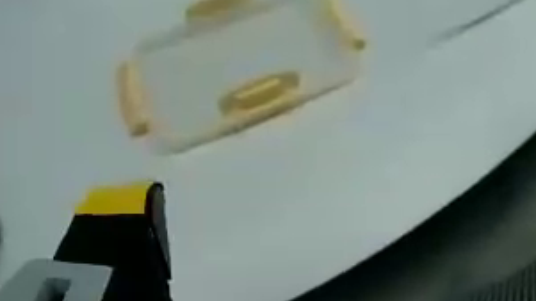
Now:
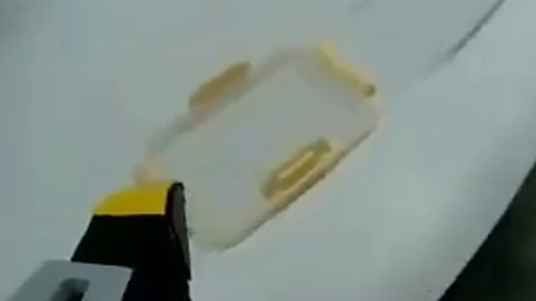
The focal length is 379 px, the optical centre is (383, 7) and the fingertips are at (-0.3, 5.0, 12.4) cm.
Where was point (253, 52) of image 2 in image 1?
out of view
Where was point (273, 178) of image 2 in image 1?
[232, 95]
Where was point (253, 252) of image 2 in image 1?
[203, 161]
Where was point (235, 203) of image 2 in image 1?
[197, 114]
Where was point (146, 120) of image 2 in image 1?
[141, 25]
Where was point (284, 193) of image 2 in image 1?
[242, 113]
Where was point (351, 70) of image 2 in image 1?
[348, 23]
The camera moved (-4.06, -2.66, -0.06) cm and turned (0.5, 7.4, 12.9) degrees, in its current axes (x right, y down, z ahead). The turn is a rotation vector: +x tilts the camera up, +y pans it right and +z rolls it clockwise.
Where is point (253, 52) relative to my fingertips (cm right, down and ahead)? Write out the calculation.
Same point in image 1: out of view, so can't triangulate
Estimated depth ≈ 33.3 cm
Right of the camera ≈ -12.0 cm
Down from the camera ≈ 4.1 cm
Offset = (right, down, depth) - fingertips = (-12.0, 4.1, 33.3) - (-0.3, 5.0, 12.4) = (-11.7, -0.9, 20.9) cm
If I closed now, would that point be between the fingertips? no
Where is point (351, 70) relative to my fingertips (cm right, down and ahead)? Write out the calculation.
Same point in image 1: (348, 23)
Lens distortion: small
With the camera's turn undone = (348, 23) rotated by (-0.5, -7.4, -12.9) degrees = (303, 40)
Parallax in x = 303 - 351 = -48 px
Pixels from centre = 303 - 383 = -80 px
Depth = (focal length · move right - pixels from centre · move ahead) / parallax = (379 · (-4.06) - (-80) · (-0.06)) / (-48) = (-1538.74 - 4.8) / (-48) = -1543.54 / (-48) = 32.2 cm
Right of the camera = (x - centre x) · depth / focal length = (351 - 383) · 32.2 / 379 = -2.7 cm
Down from the camera = (y - centre y) · depth / focal length = (70 - 7) · 32.2 / 379 = 5.4 cm
Offset = (right, down, depth) - fingertips = (-2.7, 5.4, 32.2) - (-0.3, 5.0, 12.4) = (-2.4, 0.4, 19.8) cm
If I closed now, would that point be between the fingertips? no
